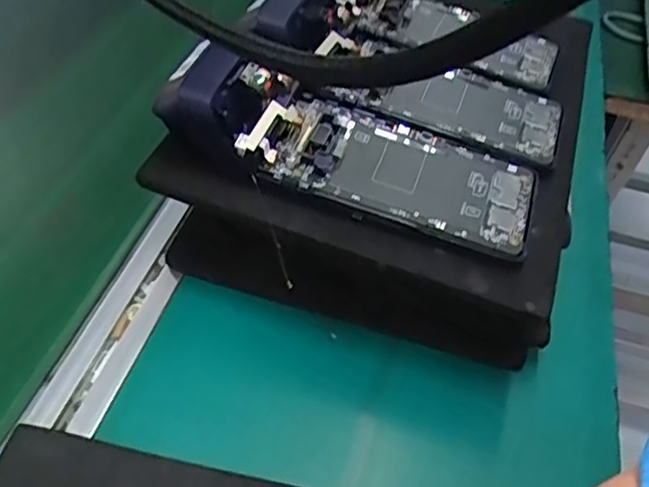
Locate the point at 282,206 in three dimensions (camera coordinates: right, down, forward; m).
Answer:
(-0.024, -0.022, 0.372)

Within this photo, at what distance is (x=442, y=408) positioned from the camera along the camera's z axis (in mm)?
425

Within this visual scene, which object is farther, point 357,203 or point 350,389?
point 350,389

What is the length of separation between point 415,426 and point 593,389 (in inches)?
4.68

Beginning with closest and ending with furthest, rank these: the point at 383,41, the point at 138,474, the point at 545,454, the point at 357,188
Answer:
the point at 138,474
the point at 357,188
the point at 545,454
the point at 383,41

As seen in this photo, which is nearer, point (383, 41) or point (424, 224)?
point (424, 224)

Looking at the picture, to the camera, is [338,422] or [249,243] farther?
[338,422]

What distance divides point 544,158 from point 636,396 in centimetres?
85.5

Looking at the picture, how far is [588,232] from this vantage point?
1.535ft

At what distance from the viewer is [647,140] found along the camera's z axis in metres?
0.73

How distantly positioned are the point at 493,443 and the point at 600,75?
16.99 inches

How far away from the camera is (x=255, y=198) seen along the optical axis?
37.0 centimetres

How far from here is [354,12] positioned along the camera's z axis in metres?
0.51

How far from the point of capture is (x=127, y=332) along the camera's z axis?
421 mm

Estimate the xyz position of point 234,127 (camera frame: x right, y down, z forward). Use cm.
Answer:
(-5.2, -6.7, 36.7)

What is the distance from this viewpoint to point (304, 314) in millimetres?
428

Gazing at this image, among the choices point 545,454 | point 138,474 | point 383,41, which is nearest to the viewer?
point 138,474

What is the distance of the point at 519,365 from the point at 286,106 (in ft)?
0.73

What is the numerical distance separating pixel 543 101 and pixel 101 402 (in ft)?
1.19

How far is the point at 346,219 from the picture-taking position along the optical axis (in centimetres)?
37.1

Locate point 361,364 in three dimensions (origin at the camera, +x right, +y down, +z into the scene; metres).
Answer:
(0.025, 0.081, 0.427)

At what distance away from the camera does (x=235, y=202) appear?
37.1 centimetres

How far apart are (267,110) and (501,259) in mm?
163
